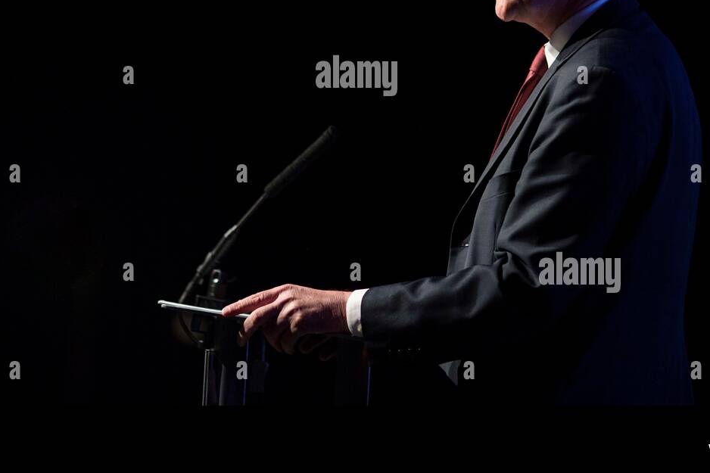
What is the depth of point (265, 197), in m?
4.93
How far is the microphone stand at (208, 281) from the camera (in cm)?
467.4
